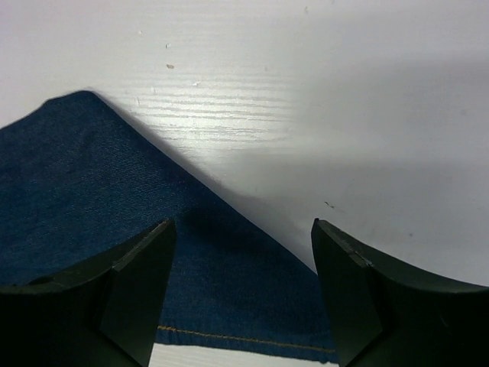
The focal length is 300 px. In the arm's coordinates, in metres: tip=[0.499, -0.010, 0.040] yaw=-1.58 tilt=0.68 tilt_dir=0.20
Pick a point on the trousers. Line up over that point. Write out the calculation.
Trousers: at (92, 199)
Where the gripper would land: (251, 206)
Gap right in the picture ≈ -0.102 m
Gap up in the picture ≈ 0.003 m
Picture right, in the arm's axes = (cos(yaw), sin(yaw)) = (cos(-1.58), sin(-1.58)) = (-0.009, -1.000)
Picture up, in the arm's axes = (-sin(yaw), cos(yaw)) = (1.000, -0.009)
Move = gap right × picture right + gap up × picture up = -0.102 × (-0.009, -1.000) + 0.003 × (1.000, -0.009) = (0.004, 0.102) m
Target = tip + move = (0.499, -0.010) + (0.004, 0.102) = (0.503, 0.092) m
Distance to move = √(0.004² + 0.102²) = 0.102 m
Lined up before moving (within 0.02 m)? 0.102 ≥ 0.02, so no
